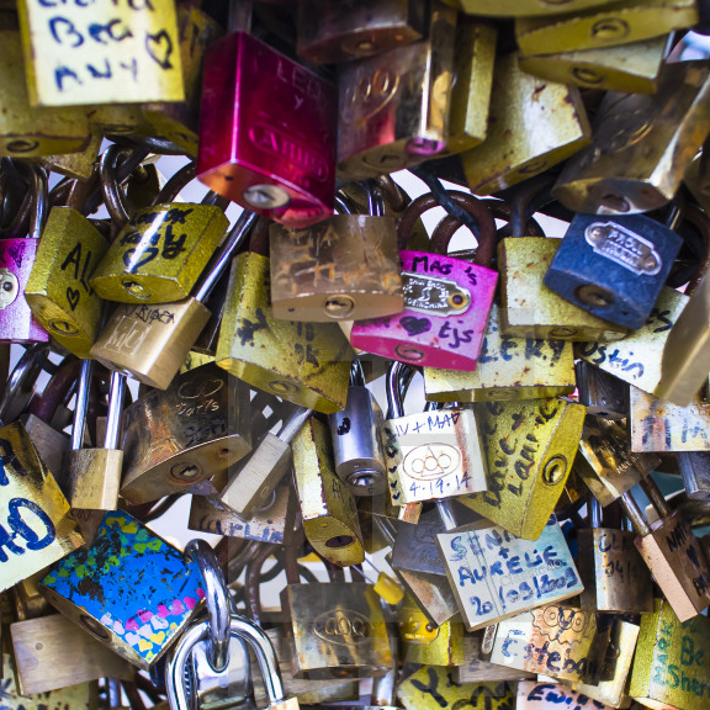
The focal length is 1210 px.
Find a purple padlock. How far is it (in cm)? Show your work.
Position in the image: (438, 298)
Edges: (409, 364), (476, 199)
Apparent size = sqrt((476 - 409)^2 + (364 - 199)^2) = 178 px
Physical size: about 5.0 cm
Distance from the camera = focal length * physical size / apparent size = 1210 * 5.0 / 178 = 34.0 cm
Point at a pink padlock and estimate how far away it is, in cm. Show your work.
Position in the image: (266, 132)
Edges: (231, 32), (303, 226)
Apparent size = sqrt((303 - 231)^2 + (226 - 32)^2) = 207 px
Physical size: about 5.2 cm
Distance from the camera = focal length * physical size / apparent size = 1210 * 5.2 / 207 = 30.4 cm
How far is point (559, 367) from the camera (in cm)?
35.1
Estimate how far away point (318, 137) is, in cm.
31.6
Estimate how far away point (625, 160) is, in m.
0.311
